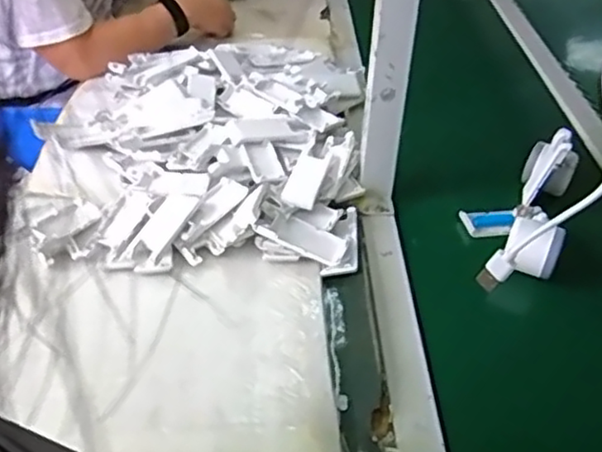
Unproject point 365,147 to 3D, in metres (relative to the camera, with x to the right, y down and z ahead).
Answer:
(0.078, -0.095, 0.799)

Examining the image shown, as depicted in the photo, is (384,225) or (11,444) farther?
(384,225)

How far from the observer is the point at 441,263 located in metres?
0.799

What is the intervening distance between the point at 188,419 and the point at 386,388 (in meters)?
0.180

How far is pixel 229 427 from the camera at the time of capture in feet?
1.790

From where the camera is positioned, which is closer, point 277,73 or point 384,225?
point 384,225

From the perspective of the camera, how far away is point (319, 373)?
1.976ft

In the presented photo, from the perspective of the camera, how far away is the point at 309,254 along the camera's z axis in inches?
27.79

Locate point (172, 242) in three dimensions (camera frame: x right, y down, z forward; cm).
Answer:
(-14.0, 1.8, 71.6)

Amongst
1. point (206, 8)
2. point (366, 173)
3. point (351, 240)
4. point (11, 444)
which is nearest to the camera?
point (11, 444)

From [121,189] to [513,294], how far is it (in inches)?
18.67

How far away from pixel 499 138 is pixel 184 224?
2.627 ft

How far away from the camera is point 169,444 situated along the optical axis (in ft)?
1.748

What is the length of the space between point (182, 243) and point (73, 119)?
0.311m

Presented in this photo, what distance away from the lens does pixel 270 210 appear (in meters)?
0.725

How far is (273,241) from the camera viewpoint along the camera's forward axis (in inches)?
27.87

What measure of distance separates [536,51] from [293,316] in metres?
0.792

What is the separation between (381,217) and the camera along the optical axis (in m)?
0.797

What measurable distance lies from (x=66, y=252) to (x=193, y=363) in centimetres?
20.4

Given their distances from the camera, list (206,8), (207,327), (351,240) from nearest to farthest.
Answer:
(207,327) < (351,240) < (206,8)

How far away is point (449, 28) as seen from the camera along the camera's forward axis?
5.034 feet

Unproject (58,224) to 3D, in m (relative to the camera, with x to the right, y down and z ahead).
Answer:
(-0.274, -0.002, 0.743)

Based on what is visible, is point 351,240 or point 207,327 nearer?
point 207,327
